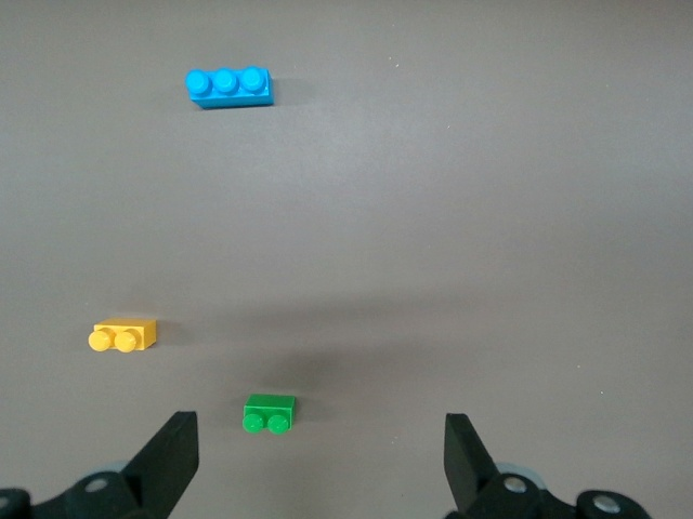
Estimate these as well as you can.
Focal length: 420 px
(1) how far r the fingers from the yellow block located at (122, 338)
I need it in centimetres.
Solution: 44.3 centimetres
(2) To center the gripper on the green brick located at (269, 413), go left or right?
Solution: left
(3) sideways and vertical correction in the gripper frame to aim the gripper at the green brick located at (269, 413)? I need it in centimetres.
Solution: left: 9.5 centimetres, down: 16.4 centimetres
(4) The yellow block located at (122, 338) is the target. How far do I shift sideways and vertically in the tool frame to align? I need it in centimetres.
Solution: left: 27.0 centimetres, down: 6.1 centimetres
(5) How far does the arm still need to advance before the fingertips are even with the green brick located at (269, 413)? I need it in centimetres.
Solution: 36.4 centimetres
